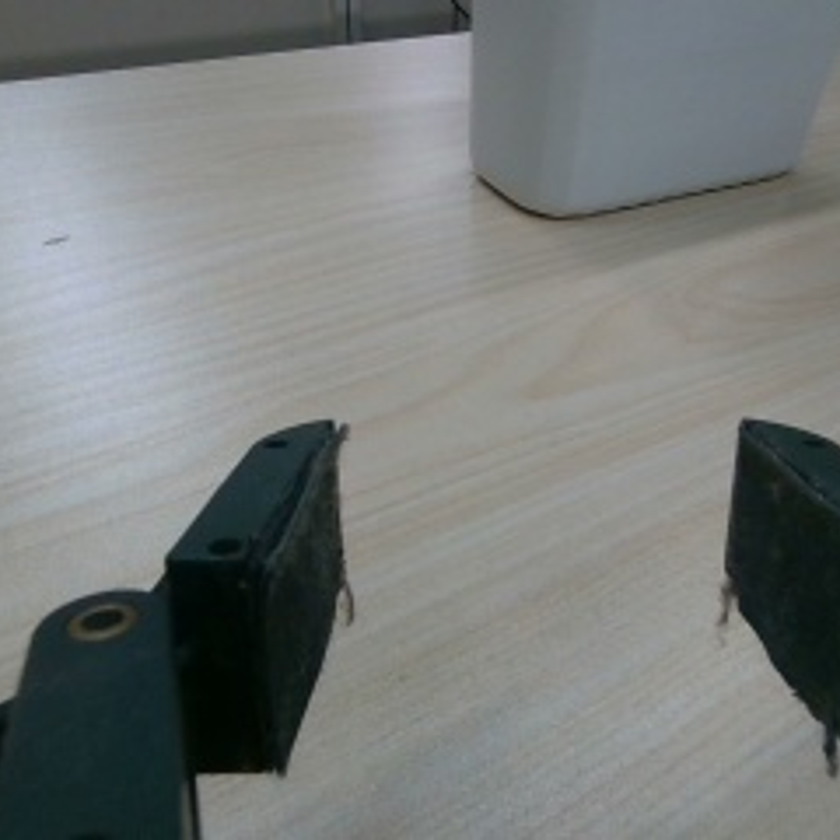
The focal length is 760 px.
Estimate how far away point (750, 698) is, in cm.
13.9
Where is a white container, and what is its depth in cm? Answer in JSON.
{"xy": [642, 96], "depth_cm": 26.3}
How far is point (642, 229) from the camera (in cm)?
28.4
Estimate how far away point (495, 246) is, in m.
0.269
